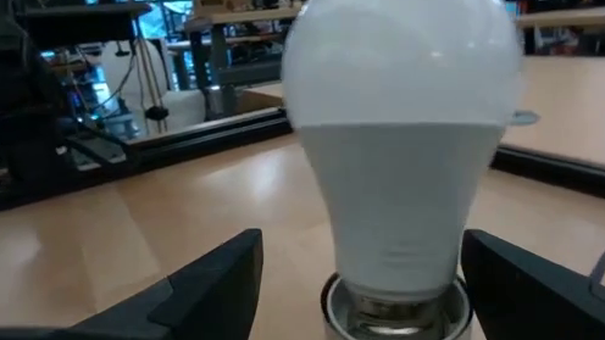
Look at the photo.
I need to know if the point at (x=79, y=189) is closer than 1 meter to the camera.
Yes
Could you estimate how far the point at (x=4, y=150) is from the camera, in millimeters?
413 millimeters
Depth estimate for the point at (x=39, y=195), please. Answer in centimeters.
43.0 centimeters
